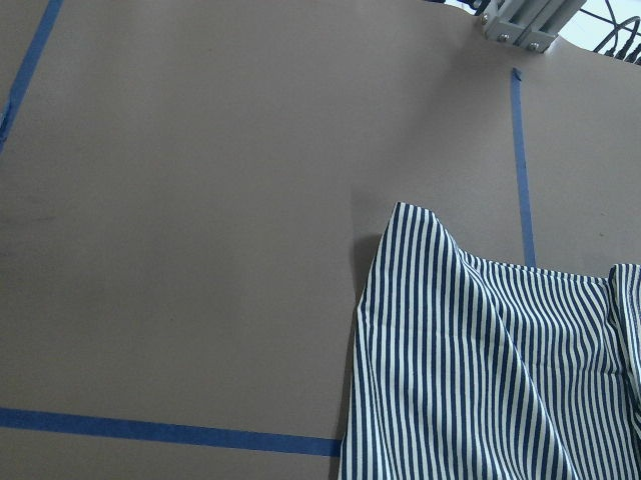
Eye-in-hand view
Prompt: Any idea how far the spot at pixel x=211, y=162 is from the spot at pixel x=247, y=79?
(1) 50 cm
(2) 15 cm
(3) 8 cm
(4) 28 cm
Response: 3

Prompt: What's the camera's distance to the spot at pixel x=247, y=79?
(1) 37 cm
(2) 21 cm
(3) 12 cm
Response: 1

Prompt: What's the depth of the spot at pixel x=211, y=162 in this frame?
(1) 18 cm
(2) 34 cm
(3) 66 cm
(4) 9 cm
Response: 2

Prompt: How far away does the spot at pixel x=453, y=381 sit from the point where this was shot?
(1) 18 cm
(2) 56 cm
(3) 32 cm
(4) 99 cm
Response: 3

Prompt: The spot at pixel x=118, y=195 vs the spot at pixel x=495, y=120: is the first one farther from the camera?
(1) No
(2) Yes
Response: 1

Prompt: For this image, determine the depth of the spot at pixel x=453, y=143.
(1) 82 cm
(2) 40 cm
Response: 2

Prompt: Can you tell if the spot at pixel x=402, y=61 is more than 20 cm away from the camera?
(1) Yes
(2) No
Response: 1

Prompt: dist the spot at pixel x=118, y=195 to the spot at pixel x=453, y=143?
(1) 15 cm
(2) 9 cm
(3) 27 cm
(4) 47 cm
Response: 3

